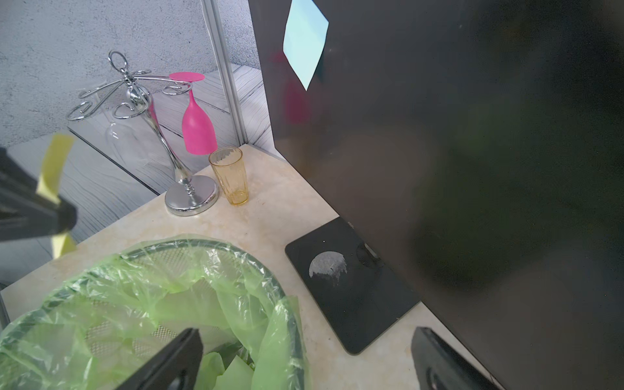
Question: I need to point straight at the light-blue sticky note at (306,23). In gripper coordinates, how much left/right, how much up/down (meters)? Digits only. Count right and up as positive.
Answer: [-0.005, 0.145]

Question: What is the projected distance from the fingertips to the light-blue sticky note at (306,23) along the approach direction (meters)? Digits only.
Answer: 0.230

